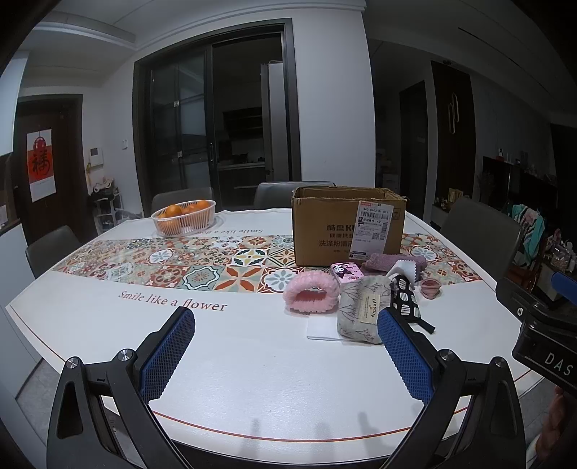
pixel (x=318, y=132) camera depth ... 149.2 centimetres
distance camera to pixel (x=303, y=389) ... 21.9 centimetres
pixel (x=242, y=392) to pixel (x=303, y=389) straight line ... 7.2 centimetres
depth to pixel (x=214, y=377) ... 23.5 centimetres
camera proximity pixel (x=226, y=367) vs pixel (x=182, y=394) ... pixel (x=182, y=394)
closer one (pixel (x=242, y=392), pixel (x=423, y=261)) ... pixel (x=242, y=392)
